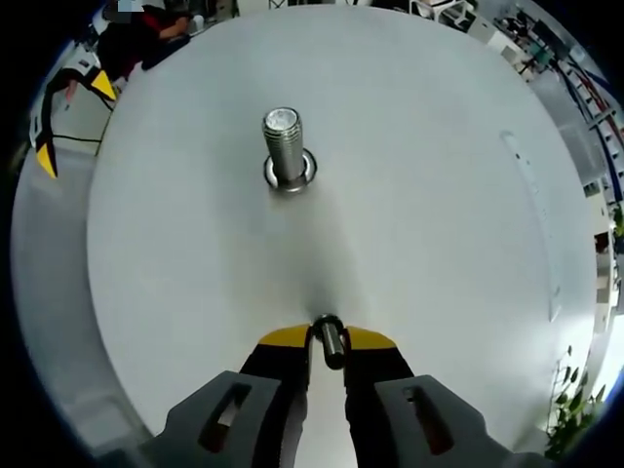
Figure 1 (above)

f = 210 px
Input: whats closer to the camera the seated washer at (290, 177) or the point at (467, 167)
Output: The seated washer at (290, 177)
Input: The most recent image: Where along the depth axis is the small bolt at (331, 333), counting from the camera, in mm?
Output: Approximately 111 millimeters
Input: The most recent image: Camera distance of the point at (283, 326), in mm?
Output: Approximately 135 millimeters
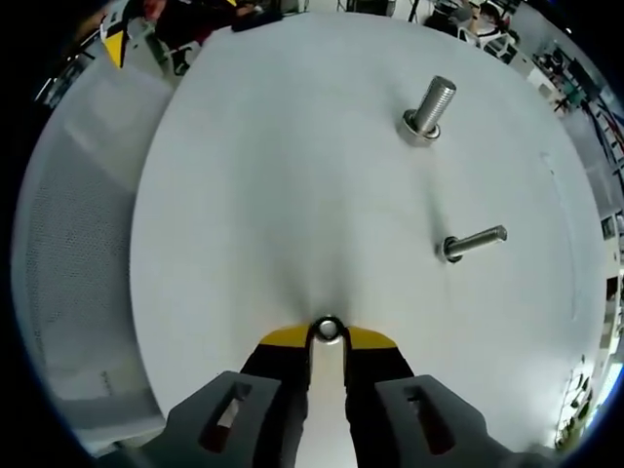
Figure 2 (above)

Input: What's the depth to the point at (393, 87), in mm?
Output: Approximately 174 millimeters
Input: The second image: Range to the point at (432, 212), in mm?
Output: Approximately 141 millimeters
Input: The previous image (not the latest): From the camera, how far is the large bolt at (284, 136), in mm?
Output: Approximately 87 millimeters
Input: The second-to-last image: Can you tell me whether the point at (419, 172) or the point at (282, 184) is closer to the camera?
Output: The point at (282, 184)
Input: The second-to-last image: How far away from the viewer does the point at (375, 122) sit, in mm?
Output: Approximately 165 millimeters
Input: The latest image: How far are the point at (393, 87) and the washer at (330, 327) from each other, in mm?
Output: Approximately 243 millimeters
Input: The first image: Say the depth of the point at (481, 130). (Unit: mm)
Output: Approximately 176 millimeters
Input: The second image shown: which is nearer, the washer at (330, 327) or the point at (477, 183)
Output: The washer at (330, 327)
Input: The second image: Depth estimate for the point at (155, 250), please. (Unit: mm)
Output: Approximately 134 millimeters
